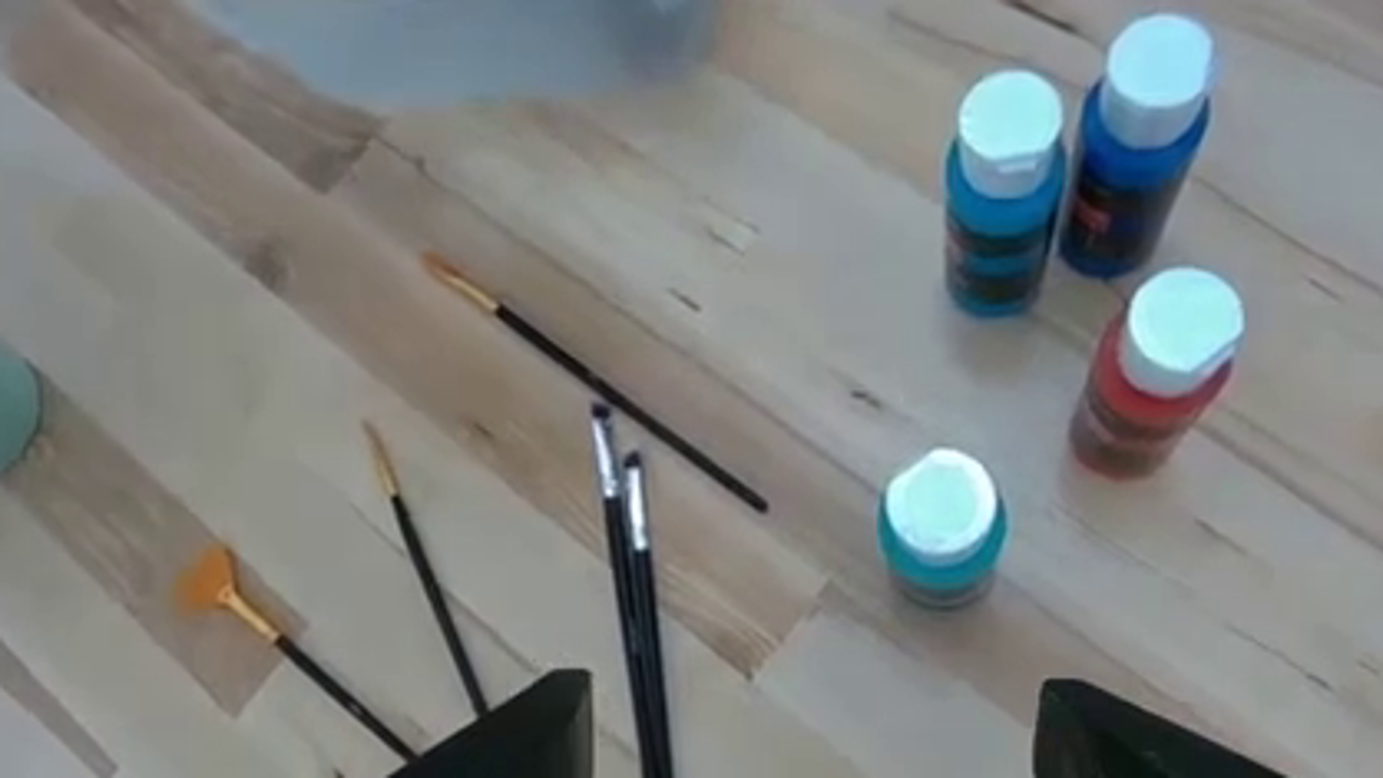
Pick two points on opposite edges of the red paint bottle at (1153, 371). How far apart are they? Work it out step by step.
Physical size ≈ 3.3 cm
Edges: (1106, 335), (1203, 410)
Apparent size = √((1203 − 1106)² + (410 − 335)²) = 123 px
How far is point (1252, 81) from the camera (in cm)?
36.9
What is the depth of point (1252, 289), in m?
0.356
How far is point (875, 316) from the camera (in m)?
0.381
